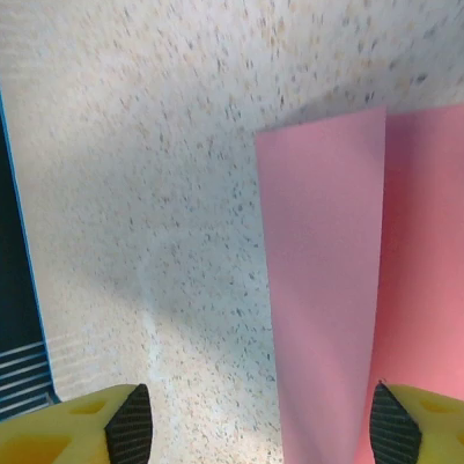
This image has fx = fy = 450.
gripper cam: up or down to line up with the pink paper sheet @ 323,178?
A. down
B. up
B.
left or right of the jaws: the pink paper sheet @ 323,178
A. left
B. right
B.
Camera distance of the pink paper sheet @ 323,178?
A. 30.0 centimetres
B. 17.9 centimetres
B.
